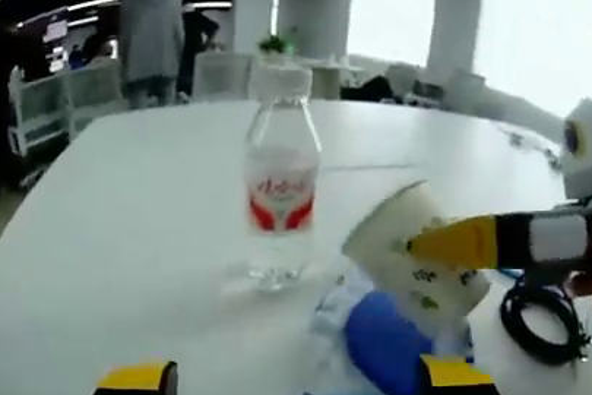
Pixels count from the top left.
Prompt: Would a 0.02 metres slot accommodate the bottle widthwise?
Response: Nope

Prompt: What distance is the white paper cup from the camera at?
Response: Roughly 0.162 metres

